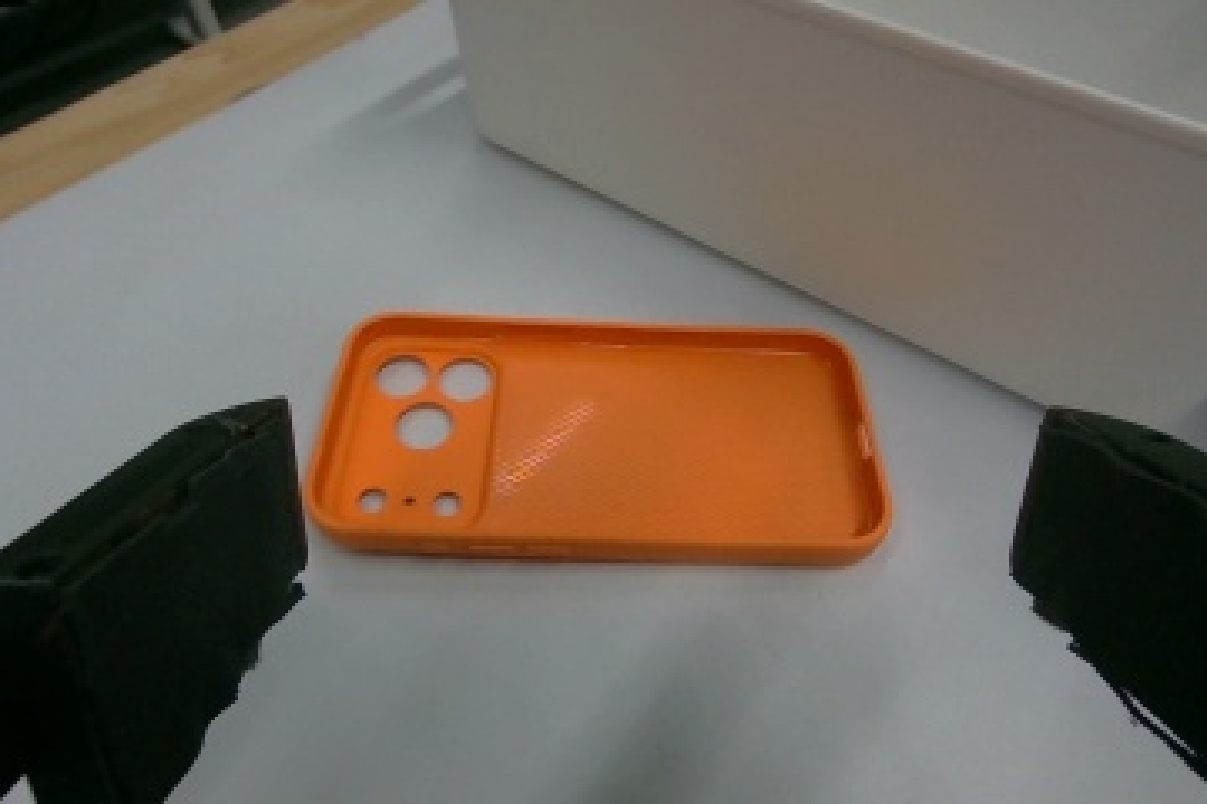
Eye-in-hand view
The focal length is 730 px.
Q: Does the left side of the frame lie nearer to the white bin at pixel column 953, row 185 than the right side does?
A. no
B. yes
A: A
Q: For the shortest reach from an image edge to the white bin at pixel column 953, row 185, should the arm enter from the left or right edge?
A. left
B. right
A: B
